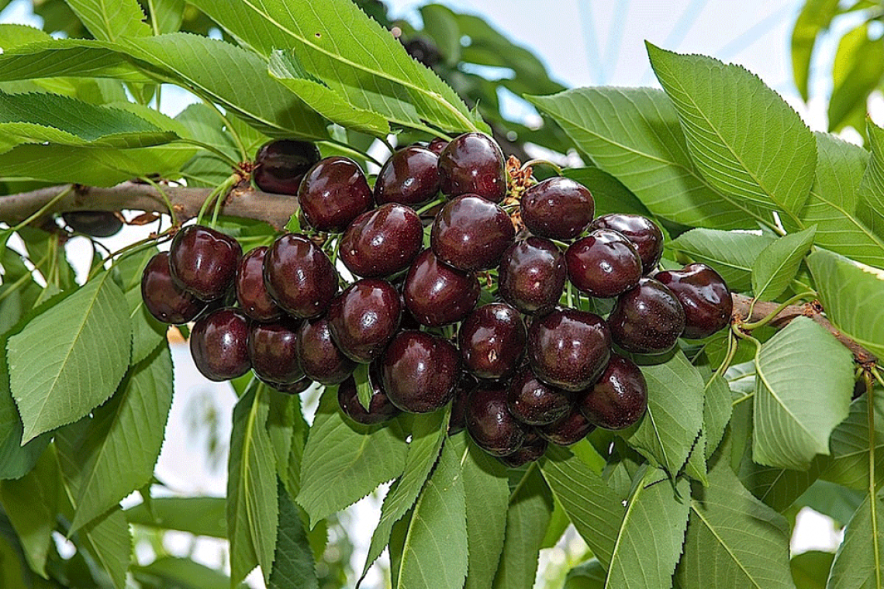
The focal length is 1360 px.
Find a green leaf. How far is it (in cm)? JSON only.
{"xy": [644, 153], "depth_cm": 50.6}
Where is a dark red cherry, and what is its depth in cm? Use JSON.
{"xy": [300, 277], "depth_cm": 42.2}
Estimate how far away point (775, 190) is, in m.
0.459
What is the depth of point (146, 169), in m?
0.524
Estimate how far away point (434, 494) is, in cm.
44.9
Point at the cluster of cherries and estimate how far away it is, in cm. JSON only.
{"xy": [437, 297], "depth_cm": 41.3}
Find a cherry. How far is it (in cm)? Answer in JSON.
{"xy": [382, 241], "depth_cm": 41.5}
